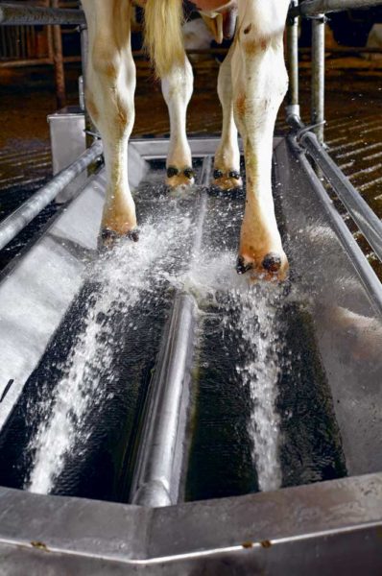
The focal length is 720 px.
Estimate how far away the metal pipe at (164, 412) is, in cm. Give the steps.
Edge pixels: (188, 293), (152, 507)
Actual span ≈ 29.1 cm
Apparent span = √((188 − 152)² + (507 − 293)²) = 217 px
Depth = focal length × actual span / apparent span = 720 × 29.1 / 217 = 96.6 cm
